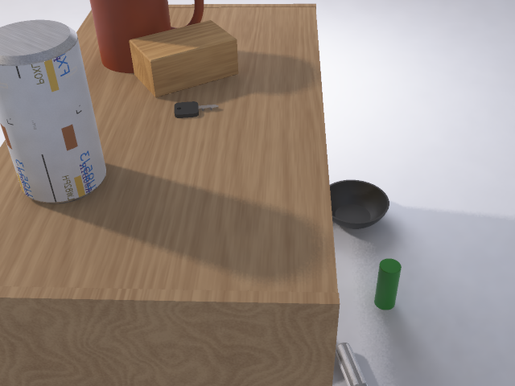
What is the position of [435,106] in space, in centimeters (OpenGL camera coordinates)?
(33.8, 16.4, -116.7)

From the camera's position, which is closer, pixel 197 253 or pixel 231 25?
pixel 197 253

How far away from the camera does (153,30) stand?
2.017 ft

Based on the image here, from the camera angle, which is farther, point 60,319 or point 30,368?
point 30,368

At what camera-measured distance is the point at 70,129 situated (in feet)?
1.418

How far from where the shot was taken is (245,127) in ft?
1.795

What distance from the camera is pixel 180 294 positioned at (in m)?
0.392

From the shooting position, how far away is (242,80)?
2.019ft

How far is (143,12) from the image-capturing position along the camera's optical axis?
0.599m

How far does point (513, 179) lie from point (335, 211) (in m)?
0.301

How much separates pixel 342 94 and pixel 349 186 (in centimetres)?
32.9

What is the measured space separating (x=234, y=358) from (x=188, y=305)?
5.9 cm

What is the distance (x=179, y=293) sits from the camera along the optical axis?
393 millimetres

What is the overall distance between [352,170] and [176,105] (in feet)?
1.641

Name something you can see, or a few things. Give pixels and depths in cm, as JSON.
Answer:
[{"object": "can", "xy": [48, 112], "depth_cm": 41.6}, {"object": "cylinder", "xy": [387, 284], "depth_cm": 74.8}]

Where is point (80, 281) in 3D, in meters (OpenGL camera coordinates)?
(-0.116, -0.058, -0.403)

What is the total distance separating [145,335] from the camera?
411 millimetres
